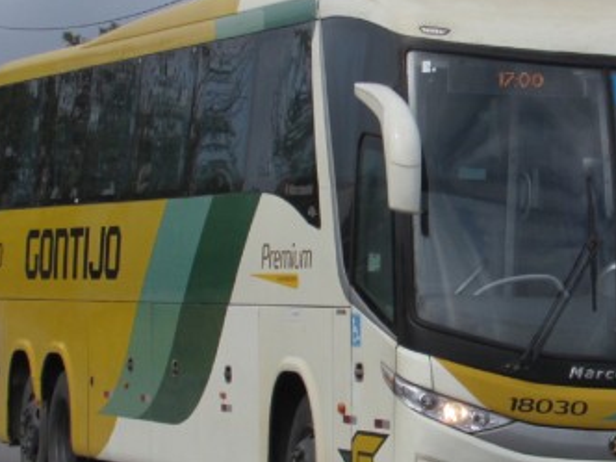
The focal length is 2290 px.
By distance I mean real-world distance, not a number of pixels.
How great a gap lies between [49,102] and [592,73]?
874 centimetres

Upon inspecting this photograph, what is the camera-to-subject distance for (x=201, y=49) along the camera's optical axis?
57.8 feet

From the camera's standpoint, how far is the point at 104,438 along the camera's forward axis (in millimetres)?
19116

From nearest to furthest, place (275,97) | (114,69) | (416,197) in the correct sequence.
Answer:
(416,197) < (275,97) < (114,69)

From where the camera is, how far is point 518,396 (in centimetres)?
1312

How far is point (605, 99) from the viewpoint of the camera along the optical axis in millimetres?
13800

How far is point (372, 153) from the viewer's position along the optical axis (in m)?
14.0

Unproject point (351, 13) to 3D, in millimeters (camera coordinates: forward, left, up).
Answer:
(14632, -278, 1389)

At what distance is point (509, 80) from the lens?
13757 mm

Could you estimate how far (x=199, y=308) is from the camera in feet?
56.2

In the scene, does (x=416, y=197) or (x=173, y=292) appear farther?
(x=173, y=292)

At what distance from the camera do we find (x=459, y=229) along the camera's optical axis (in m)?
13.4

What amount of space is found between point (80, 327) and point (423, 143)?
23.4 ft

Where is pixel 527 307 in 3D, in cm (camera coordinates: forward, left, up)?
(1325, -127, -44)

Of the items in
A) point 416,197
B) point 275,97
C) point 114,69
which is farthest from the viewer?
point 114,69

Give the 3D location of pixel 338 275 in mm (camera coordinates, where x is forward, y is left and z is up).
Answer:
(14344, -192, -278)

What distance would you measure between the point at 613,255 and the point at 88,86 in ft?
26.5

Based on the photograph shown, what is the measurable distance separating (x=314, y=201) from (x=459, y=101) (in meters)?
1.55

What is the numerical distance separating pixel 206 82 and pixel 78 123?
132 inches

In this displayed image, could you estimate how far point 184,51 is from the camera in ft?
59.1

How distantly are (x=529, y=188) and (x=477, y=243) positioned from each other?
1.57 feet

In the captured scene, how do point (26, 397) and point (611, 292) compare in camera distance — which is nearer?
point (611, 292)

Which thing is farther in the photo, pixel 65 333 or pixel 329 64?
pixel 65 333
